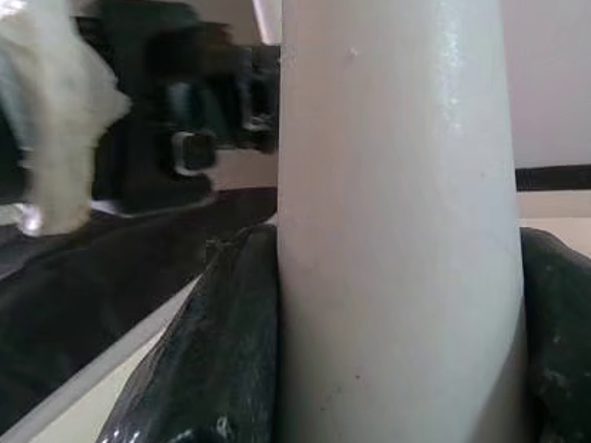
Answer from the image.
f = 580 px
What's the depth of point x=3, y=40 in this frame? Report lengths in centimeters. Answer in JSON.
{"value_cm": 13.4}

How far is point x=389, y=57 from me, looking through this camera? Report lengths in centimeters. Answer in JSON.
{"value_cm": 6.9}

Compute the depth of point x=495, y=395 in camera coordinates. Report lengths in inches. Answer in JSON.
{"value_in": 2.6}

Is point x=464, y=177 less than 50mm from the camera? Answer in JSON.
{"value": false}

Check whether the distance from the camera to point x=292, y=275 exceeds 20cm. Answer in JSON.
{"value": false}

